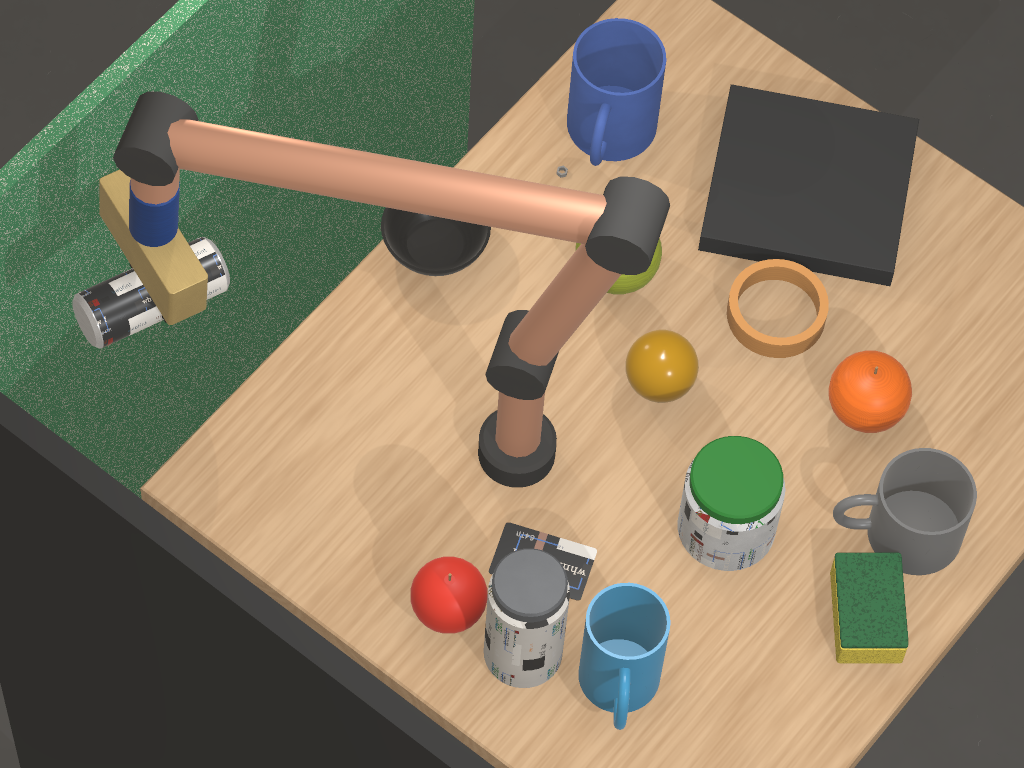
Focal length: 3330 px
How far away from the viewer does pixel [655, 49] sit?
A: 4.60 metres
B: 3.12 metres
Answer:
B
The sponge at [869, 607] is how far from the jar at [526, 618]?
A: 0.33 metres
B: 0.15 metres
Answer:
A
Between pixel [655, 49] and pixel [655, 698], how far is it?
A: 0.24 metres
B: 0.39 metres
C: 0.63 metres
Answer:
C
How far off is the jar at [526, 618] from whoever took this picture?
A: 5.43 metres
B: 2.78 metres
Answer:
B
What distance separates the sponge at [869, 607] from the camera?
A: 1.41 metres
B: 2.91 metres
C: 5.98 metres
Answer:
B
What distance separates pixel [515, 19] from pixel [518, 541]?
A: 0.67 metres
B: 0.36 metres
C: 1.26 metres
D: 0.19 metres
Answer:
C
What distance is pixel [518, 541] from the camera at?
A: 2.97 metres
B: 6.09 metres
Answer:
A
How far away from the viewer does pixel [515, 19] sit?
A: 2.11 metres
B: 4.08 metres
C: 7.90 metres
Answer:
B
